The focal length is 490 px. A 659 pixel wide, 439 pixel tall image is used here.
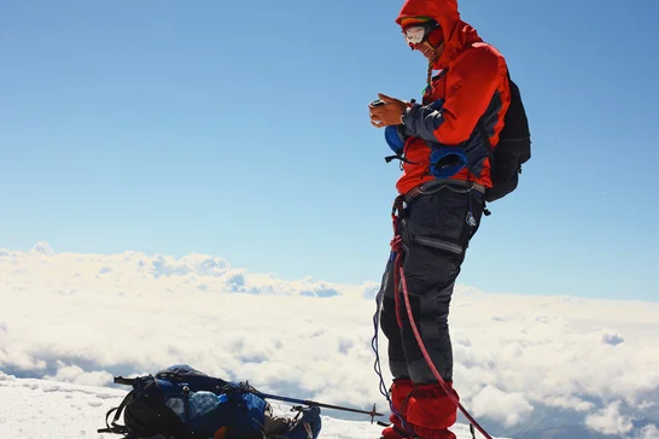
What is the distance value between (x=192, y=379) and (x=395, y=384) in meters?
2.38

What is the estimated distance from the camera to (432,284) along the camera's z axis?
3571 millimetres

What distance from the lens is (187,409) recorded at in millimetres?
4765

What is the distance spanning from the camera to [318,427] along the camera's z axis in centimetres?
501

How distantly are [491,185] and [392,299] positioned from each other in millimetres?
1237

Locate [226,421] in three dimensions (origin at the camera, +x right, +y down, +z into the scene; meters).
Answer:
(-0.98, 1.93, 4.72)

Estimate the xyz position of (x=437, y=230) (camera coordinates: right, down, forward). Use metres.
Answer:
(0.79, 0.08, 3.54)

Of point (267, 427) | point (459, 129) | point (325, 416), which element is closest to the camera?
point (459, 129)

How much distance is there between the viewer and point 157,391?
15.7 feet

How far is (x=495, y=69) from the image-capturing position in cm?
338

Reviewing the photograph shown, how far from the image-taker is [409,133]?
3.82 meters

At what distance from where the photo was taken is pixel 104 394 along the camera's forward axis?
712 centimetres

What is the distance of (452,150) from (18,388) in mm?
6874

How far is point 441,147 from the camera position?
3.55 m

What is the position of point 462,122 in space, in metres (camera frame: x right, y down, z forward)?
(0.92, -0.67, 3.35)

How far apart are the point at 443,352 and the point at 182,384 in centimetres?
286

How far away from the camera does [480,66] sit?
133 inches

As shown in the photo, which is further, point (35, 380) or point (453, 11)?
point (35, 380)

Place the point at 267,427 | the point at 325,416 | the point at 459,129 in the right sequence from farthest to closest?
the point at 325,416, the point at 267,427, the point at 459,129

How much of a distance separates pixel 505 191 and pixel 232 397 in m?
3.27

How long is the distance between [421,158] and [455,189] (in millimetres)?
404

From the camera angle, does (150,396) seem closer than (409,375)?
No

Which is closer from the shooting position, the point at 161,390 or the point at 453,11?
the point at 453,11
